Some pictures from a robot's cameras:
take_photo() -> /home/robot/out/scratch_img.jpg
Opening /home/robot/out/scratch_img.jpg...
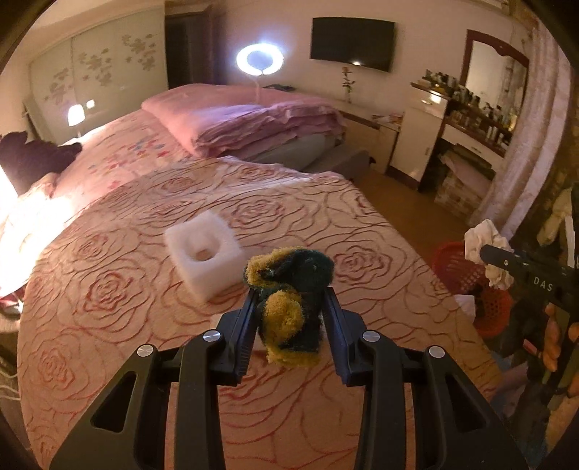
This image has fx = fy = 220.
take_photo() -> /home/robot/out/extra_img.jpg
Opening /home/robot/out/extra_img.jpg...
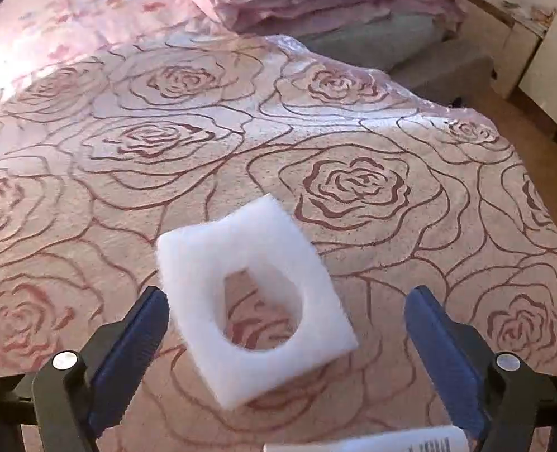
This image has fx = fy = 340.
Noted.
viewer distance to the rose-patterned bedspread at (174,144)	23.2 centimeters.
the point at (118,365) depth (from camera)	7.8 centimeters.
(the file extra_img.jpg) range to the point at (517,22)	106.5 centimeters.
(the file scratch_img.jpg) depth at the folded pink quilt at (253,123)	78.6 centimeters.
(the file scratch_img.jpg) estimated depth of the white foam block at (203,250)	20.8 centimeters.
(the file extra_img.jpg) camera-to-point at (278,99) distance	29.6 centimeters.
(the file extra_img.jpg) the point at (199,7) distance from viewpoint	61.6 centimeters.
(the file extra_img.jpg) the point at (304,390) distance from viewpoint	15.7 centimeters.
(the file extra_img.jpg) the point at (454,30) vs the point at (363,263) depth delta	76.1 centimeters.
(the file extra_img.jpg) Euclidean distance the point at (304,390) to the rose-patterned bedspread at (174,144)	18.1 centimeters.
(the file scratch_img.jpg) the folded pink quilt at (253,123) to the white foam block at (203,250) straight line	74.8 centimeters.
